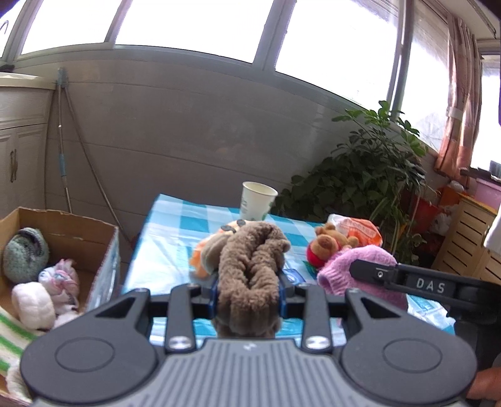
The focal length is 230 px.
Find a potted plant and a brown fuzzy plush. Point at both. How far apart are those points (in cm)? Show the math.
Potted plant: at (362, 180), depth: about 81.1 cm
Brown fuzzy plush: at (251, 260), depth: about 13.4 cm
Offset across the image: about 46.4 cm
Depth offset = 81.1 - 13.4 = 67.7 cm
Straight-line distance = sqrt(offset across the image^2 + depth offset^2) = sqrt(46.4^2 + 67.7^2) = 82.1 cm
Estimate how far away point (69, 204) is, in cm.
82.4
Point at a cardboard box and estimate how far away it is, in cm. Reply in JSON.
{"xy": [87, 240], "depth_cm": 30.8}
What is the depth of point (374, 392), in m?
0.035
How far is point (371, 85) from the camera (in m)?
0.929
